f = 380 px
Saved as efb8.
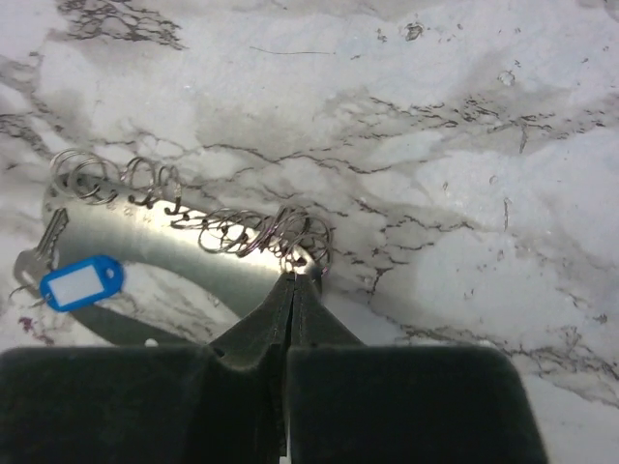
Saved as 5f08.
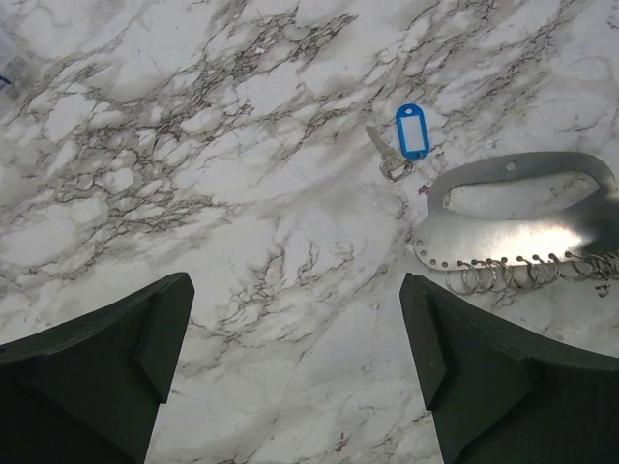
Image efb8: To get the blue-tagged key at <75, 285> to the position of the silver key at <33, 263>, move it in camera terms 1.1 inches left, 0.4 inches up and 0.3 inches forward.
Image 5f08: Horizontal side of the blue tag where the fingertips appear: left
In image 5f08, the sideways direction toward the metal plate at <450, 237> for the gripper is right.
